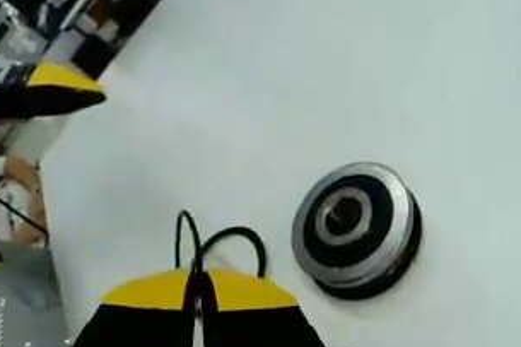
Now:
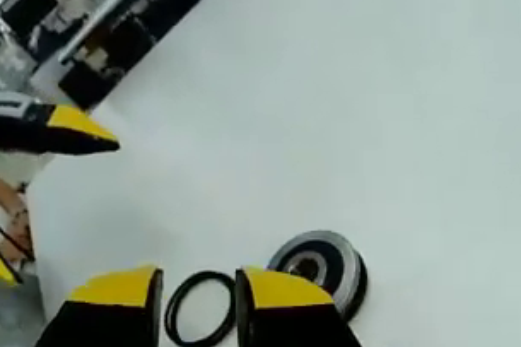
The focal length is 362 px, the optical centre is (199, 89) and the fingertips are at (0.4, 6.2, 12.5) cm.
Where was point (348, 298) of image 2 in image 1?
[401, 246]
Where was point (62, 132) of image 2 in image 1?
[43, 90]
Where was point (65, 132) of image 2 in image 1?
[47, 89]
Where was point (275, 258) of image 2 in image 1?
[306, 202]
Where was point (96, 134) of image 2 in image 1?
[79, 87]
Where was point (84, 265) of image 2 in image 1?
[97, 237]
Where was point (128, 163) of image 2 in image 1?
[135, 123]
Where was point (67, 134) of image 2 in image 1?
[49, 91]
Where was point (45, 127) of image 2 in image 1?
[25, 88]
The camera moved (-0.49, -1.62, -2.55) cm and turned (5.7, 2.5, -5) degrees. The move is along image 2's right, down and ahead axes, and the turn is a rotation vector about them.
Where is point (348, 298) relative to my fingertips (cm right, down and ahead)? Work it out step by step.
Same point in image 1: (401, 246)
Lens distortion: large, but it mostly cancels out here
Without the rotation = (401, 246) rotated by (-5.7, -2.5, 5) degrees = (374, 304)
Shift in x = 374 - 348 = 26 px
Pixels from centre = 374 - 199 = 175 px
Depth = (focal length × move right - pixels from centre × move ahead) / shift = (362 × (-0.49) - 175 × (-2.55)) / 26 = (-177.38 - (-446.25)) / 26 = 268.87 / 26 = 10.3 cm
Right of the camera ≈ 5.2 cm
Down from the camera ≈ 7.3 cm
From the fingertips = (right, down, depth) - fingertips = (5.2, 7.3, 10.3) - (0.4, 6.2, 12.5) = (4.8, 1.1, -2.2) cm
If I closed now, would that point be between the fingertips? maybe
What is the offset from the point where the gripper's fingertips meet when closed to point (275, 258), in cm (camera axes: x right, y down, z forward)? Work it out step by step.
Same point in image 1: (306, 202)
Lens distortion: too large to triangulate
Depth by eye ≈ 14.1 cm
Right of the camera ≈ 3.3 cm
Down from the camera ≈ 7.3 cm
From the fingertips = (right, down, depth) - fingertips = (3.3, 7.3, 14.1) - (0.4, 6.2, 12.5) = (2.9, 1.1, 1.6) cm
If I closed now, would that point be between the fingertips? no
